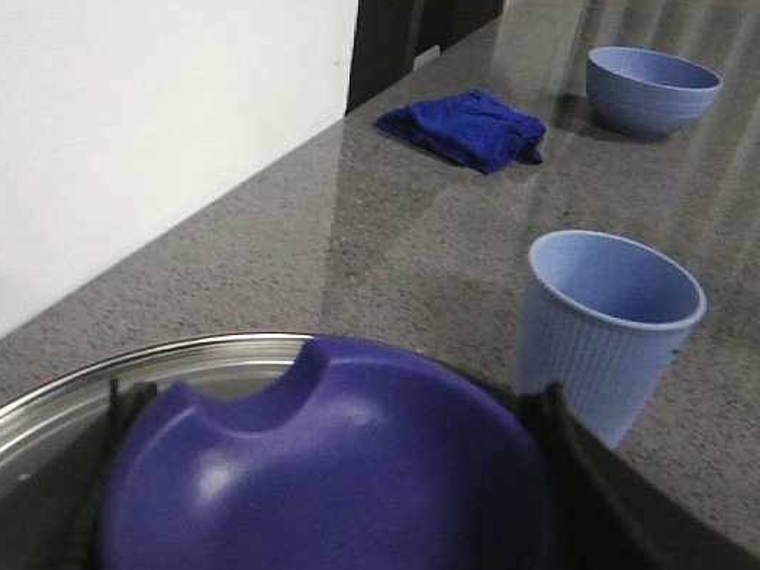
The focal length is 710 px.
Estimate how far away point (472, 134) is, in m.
0.713
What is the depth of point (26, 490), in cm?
8.4
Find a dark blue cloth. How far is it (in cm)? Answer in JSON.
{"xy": [473, 128], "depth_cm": 71.9}
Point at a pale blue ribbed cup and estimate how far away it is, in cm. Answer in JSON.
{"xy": [611, 338], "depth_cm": 32.7}
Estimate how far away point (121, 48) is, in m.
0.424
